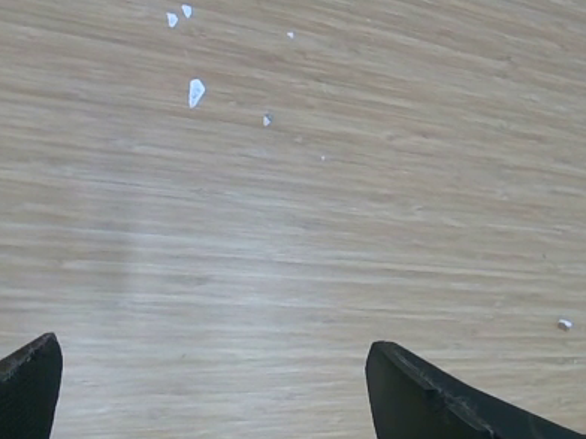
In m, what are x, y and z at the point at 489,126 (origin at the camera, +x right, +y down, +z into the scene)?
(0.139, -0.065, 0.441)

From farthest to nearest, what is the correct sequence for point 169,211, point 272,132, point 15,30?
point 272,132 > point 169,211 > point 15,30

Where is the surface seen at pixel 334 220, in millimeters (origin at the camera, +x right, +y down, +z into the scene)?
(26, 1, 388)

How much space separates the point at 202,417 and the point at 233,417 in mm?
21

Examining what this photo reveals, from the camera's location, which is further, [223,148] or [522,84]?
[522,84]

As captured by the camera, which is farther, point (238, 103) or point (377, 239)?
point (377, 239)

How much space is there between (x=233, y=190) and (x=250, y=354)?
10.3 cm

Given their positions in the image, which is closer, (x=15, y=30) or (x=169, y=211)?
(x=15, y=30)

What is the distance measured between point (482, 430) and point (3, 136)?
0.28 m

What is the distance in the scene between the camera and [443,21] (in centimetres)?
41.8

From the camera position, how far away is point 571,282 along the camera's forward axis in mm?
488

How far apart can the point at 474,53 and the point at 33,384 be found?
39.2cm

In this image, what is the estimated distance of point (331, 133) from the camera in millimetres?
384

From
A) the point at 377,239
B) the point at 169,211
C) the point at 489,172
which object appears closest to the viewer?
the point at 169,211

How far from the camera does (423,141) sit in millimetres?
416

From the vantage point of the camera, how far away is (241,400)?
1.192 feet

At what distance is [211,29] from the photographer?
345mm

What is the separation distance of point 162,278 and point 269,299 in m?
0.07

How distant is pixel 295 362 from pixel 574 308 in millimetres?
252

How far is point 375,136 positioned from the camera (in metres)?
0.40

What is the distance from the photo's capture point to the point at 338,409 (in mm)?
396

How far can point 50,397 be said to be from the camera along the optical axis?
12.7 centimetres

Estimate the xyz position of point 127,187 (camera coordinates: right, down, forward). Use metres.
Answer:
(-0.093, -0.018, 0.327)
